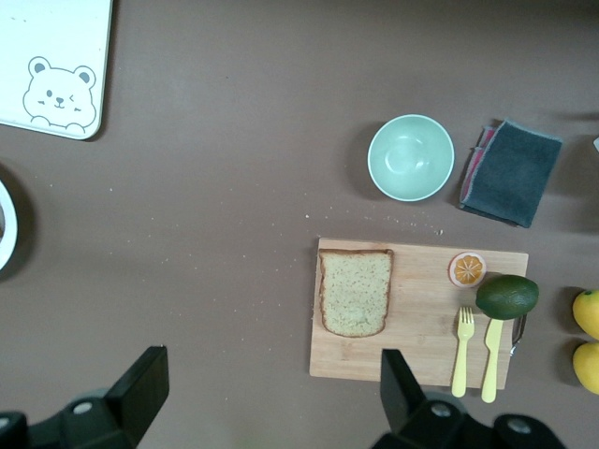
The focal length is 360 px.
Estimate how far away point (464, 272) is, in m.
0.566
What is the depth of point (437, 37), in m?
0.528
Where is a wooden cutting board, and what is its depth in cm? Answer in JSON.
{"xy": [421, 327], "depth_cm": 58.9}
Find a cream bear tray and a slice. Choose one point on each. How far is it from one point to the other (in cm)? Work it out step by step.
Cream bear tray: at (54, 47), depth ≈ 55.0 cm
Slice: at (357, 275), depth ≈ 55.8 cm
Difference in the image plane ≈ 58.1 cm
Depth difference = 55.8 − 55.0 = 0.8 cm
Distance = √(difference in the image plane² + depth difference²) = √(58.1² + 0.8²) = 58.1 cm
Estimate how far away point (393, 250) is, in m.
0.569
